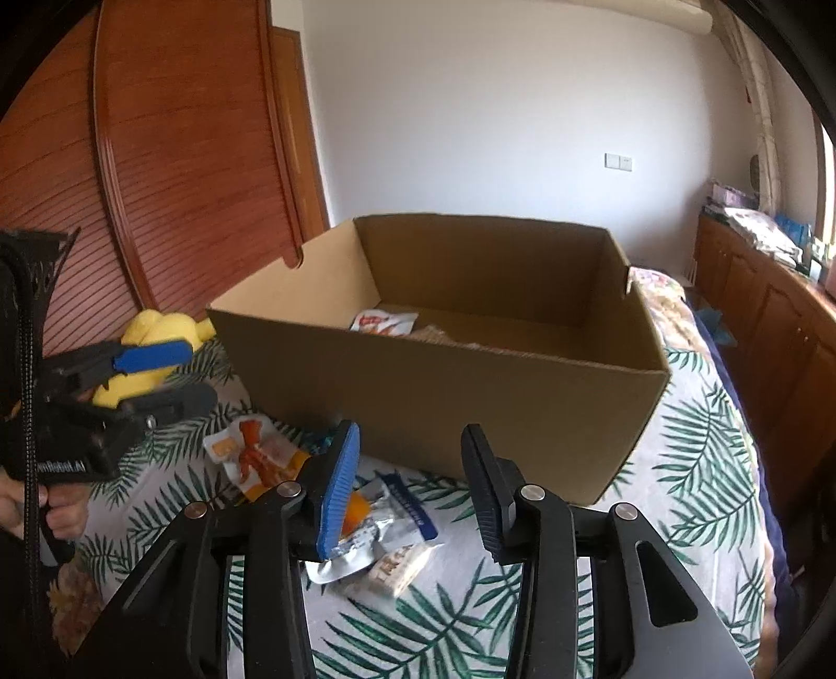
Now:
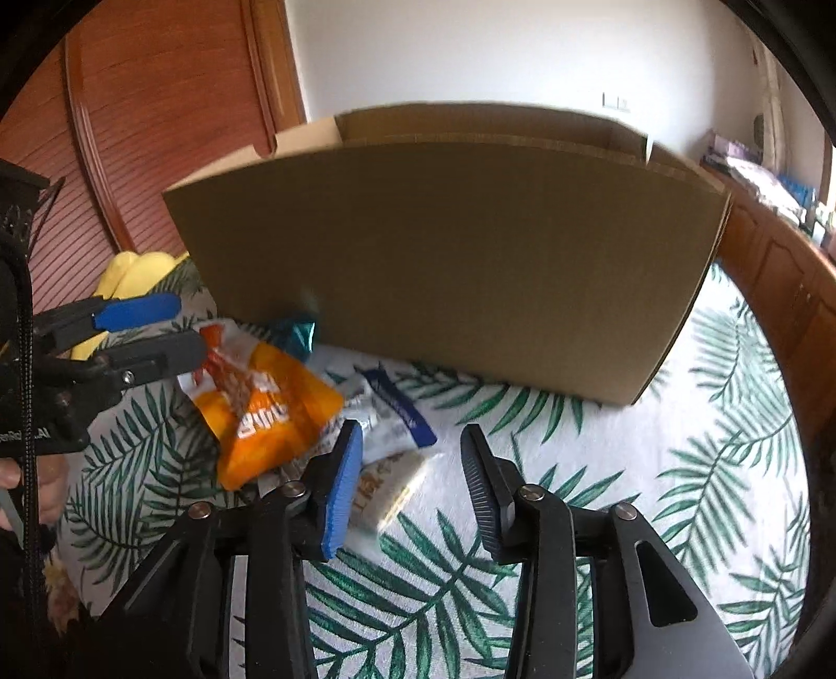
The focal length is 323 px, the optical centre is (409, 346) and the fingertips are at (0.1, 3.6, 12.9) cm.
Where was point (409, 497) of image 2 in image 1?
[417, 573]
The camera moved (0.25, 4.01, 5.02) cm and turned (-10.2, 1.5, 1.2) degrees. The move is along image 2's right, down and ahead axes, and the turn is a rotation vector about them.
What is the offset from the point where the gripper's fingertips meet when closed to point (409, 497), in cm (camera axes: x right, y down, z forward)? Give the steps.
Match in image 1: (417, 573)
Lens distortion: too large to triangulate
Depth by eye ≈ 13.0 cm
Right of the camera ≈ 0.0 cm
Down from the camera ≈ 6.6 cm
From the fingertips = (right, down, depth) - fingertips = (0.0, 6.6, 13.0) - (0.1, 3.6, 12.9) = (-0.1, 3.0, 0.1) cm
Between the fingers? no
